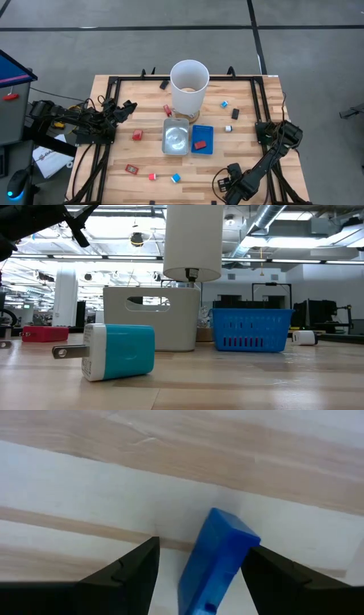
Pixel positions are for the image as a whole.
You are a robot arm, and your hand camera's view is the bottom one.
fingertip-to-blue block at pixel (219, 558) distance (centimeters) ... 2.4
